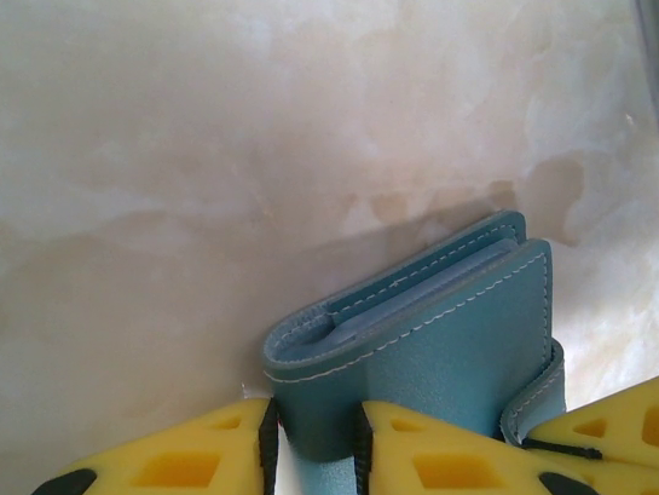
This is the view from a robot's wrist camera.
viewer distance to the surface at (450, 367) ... 4.1 inches
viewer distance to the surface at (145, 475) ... 2.6 inches
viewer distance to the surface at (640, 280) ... 6.8 inches
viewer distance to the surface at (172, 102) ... 3.1 inches
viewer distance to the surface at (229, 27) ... 3.2 inches
